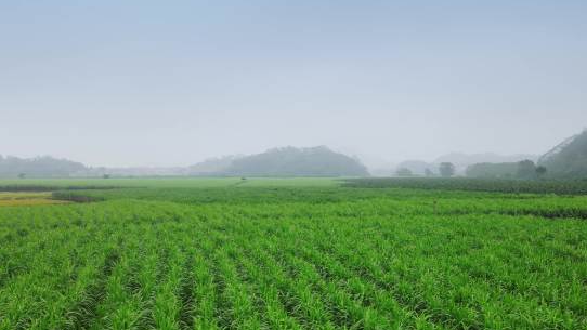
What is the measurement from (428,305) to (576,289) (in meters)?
3.83

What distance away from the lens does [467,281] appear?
827 centimetres

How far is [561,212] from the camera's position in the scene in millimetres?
21258

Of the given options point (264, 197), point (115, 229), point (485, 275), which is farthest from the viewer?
point (264, 197)

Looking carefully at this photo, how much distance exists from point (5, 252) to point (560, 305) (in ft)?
60.2

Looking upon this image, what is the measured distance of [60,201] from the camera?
4786 cm

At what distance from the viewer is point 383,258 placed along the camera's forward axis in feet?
34.8

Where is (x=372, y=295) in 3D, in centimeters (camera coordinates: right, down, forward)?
(198, 331, 774)

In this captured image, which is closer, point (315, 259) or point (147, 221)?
point (315, 259)

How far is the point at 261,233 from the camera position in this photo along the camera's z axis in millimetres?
15709

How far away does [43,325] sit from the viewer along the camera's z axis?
6.50m

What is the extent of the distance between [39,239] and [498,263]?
1887 cm

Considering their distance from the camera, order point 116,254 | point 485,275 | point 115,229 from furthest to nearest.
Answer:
point 115,229 > point 116,254 > point 485,275

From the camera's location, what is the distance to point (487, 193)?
143 feet

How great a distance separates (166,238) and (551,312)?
47.1ft

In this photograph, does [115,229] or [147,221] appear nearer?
[115,229]

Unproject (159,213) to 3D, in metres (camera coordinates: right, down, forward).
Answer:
(-9.65, 3.65, 24.03)

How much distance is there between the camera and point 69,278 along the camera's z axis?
32.6ft

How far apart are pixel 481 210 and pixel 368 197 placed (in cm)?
1907

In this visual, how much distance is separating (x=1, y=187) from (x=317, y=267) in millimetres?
104213

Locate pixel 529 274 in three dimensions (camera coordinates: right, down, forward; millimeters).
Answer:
(6803, 3174, 8581)

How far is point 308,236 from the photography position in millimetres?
14667

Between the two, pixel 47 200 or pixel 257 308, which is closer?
pixel 257 308
